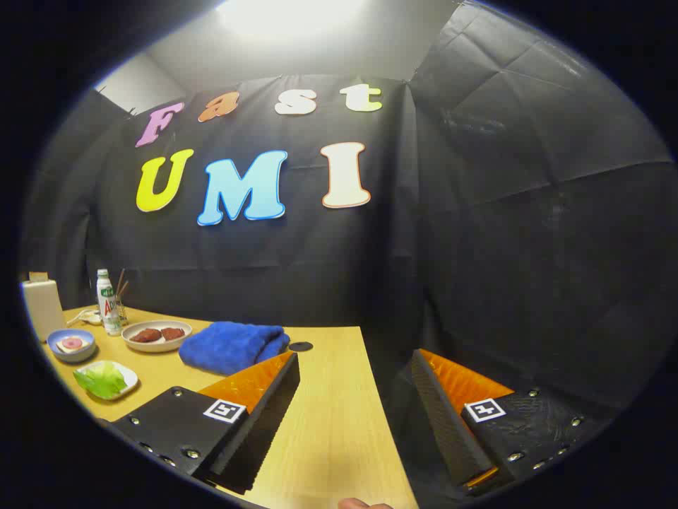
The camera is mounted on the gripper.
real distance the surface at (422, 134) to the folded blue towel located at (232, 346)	988 mm
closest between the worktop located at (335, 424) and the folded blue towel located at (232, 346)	the worktop
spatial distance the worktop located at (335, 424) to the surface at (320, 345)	303 mm
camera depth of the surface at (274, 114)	769 mm
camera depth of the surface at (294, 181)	762 mm
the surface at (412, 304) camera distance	770 mm
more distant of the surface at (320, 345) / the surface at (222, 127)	the surface at (222, 127)
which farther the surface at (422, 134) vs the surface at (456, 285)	the surface at (422, 134)
